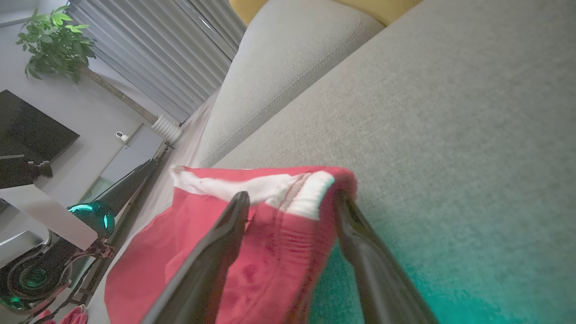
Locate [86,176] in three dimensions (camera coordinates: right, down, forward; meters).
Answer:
(-2.150, -0.033, 2.293)

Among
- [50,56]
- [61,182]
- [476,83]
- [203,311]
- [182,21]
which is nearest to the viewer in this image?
[203,311]

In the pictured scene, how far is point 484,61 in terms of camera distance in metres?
0.12

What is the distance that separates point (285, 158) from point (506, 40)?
16.7cm

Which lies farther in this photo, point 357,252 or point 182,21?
point 182,21

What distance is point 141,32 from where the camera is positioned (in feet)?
10.03

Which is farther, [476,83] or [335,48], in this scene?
[335,48]

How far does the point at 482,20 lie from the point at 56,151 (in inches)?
124.40

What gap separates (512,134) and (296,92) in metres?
0.41

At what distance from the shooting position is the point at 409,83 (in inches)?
6.08

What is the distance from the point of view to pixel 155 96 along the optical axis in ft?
11.97

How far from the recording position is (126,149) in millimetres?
2469

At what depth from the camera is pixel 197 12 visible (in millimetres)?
2958

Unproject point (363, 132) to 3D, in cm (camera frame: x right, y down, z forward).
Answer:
(5.3, -3.3, 15.6)

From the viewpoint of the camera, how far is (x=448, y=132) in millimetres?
114

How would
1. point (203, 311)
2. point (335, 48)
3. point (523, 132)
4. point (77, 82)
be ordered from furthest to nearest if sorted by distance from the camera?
point (77, 82)
point (335, 48)
point (523, 132)
point (203, 311)

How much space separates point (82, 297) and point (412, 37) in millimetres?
2581

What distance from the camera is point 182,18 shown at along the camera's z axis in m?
2.99

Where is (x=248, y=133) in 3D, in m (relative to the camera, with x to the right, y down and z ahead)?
(-0.095, -0.110, 0.523)

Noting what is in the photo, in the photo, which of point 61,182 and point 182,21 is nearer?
point 61,182

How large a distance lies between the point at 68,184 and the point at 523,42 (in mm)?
3079

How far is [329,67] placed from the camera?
434 mm

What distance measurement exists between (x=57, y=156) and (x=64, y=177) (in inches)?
8.79
